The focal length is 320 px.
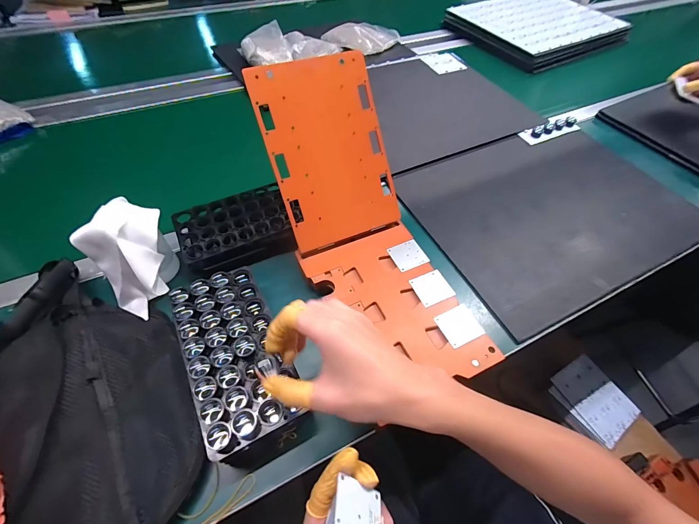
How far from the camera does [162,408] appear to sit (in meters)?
0.36

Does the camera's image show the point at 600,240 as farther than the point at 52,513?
Yes

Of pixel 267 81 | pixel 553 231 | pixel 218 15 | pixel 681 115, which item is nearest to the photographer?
pixel 267 81

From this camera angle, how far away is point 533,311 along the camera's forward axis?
0.45m

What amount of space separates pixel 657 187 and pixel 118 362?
89.5cm

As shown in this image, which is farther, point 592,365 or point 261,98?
point 592,365

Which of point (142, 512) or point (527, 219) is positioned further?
point (527, 219)

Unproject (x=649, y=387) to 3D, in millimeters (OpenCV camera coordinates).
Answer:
(897, 377, 962)

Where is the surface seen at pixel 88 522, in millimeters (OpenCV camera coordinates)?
(-239, 239, 295)

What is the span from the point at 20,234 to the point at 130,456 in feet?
2.48

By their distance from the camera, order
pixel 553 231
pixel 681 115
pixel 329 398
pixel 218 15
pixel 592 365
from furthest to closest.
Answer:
pixel 218 15
pixel 592 365
pixel 681 115
pixel 553 231
pixel 329 398

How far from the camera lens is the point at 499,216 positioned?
1.778 feet

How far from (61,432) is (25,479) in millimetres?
41

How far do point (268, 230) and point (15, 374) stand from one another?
32.2 centimetres

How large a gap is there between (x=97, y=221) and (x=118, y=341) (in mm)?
145

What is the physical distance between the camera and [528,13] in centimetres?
101.7

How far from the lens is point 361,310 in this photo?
40.9cm

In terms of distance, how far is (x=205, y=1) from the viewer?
3.657 feet

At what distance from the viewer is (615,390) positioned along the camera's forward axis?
2.799ft

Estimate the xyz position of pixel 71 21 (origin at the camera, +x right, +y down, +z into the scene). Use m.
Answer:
(-0.829, -0.718, 0.959)

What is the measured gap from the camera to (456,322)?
39.9cm

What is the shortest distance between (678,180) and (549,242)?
1.381 feet

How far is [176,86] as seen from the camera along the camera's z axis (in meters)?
0.81
